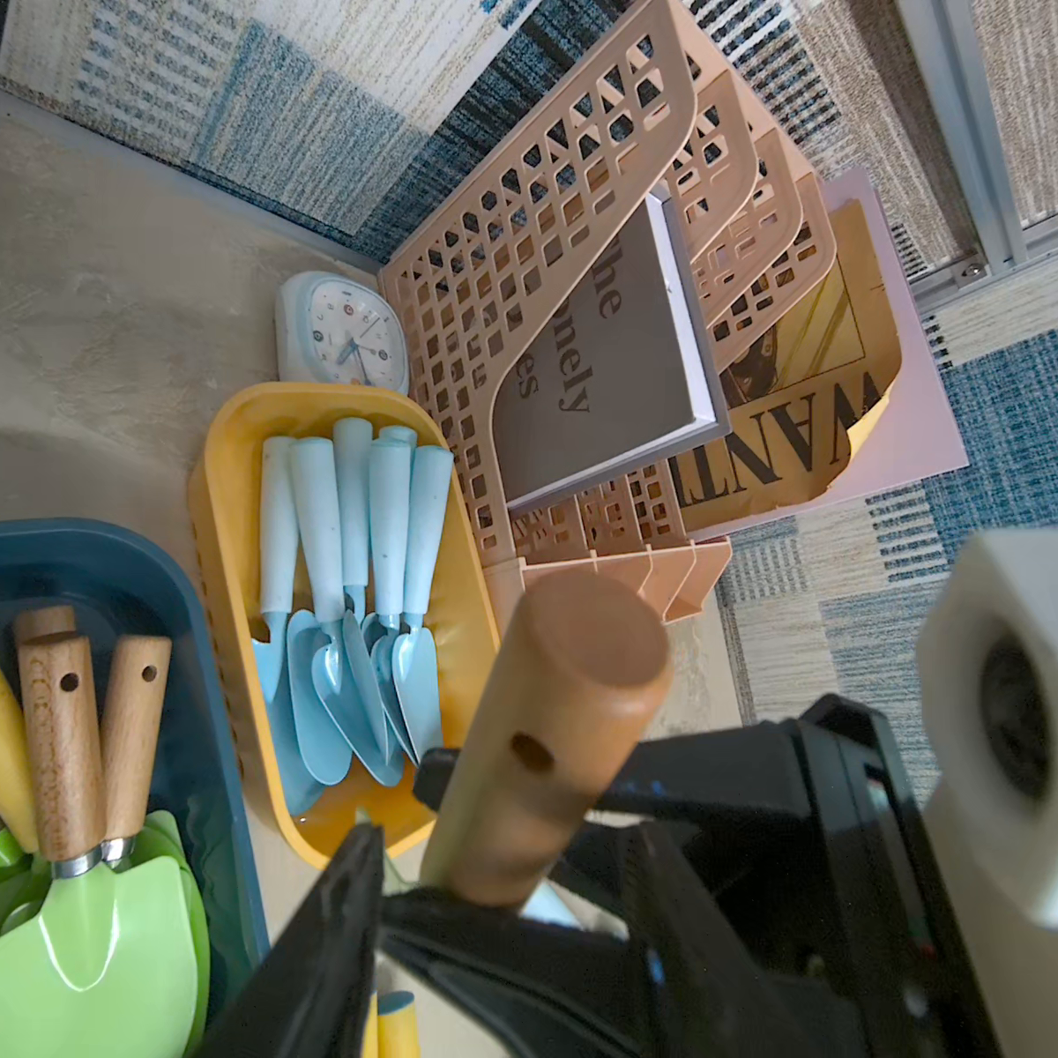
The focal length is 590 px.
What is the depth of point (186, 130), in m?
0.382
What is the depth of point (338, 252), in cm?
47.7
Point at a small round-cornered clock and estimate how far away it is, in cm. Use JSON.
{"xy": [338, 324], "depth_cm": 39.8}
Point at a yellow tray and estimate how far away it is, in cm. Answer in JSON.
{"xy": [296, 409], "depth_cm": 34.4}
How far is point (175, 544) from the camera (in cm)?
32.6
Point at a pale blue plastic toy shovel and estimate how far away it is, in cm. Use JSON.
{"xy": [279, 526], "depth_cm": 34.2}
